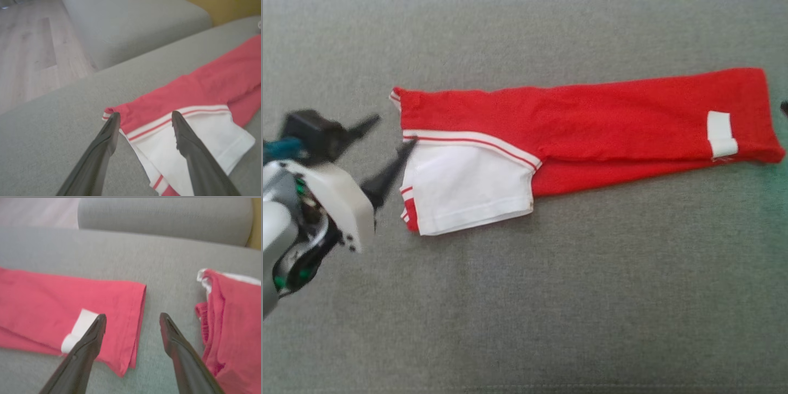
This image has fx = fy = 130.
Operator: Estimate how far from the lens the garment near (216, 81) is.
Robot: 22.2 centimetres
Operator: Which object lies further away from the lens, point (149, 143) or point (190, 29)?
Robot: point (190, 29)
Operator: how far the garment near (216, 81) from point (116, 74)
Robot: 21.7 centimetres
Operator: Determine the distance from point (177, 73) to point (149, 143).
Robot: 17.1 centimetres
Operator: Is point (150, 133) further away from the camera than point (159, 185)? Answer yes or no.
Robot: yes
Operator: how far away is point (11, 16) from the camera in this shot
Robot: 208.3 centimetres
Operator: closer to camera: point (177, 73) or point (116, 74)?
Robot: point (177, 73)
